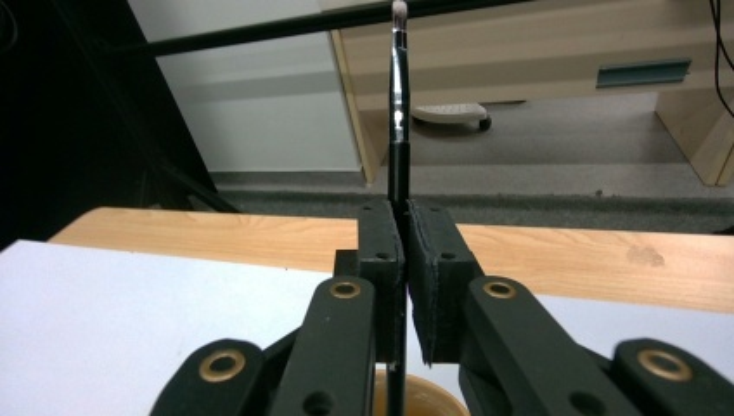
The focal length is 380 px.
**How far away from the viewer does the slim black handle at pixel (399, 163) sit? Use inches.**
Around 4.4 in.

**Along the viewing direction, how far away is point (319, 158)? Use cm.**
Around 156.5 cm.

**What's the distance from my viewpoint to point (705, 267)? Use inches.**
Around 11.1 in.

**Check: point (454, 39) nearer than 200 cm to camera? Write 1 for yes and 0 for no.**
1

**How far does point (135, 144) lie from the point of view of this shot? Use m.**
Around 1.368 m.

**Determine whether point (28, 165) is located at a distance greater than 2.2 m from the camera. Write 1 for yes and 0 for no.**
0

